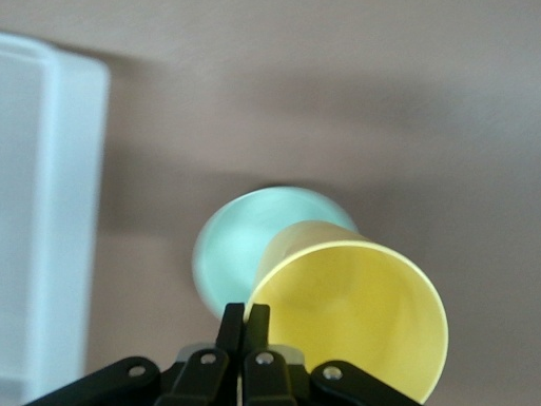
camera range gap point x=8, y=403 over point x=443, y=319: 21.5 cm
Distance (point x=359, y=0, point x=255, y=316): 24.7 cm
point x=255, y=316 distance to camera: 14.9 cm
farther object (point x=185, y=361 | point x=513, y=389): point x=513, y=389
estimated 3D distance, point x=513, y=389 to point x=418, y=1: 36.6 cm
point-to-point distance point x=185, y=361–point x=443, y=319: 9.6 cm
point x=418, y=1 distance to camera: 29.2 cm
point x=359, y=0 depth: 29.2 cm
